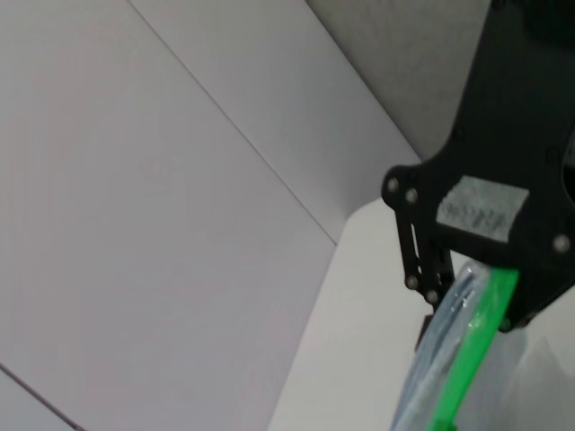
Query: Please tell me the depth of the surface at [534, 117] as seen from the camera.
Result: 14.8 centimetres.
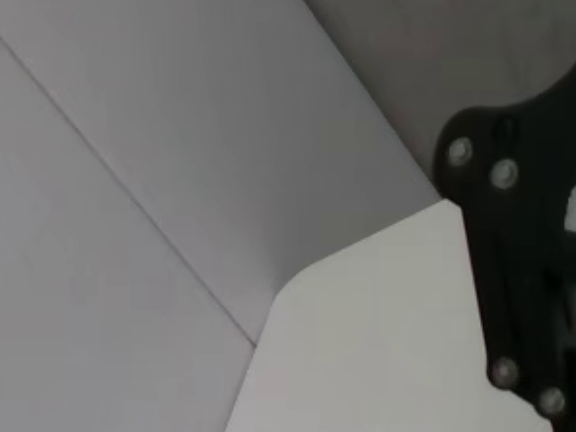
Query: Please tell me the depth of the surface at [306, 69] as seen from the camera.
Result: 90.0 centimetres.
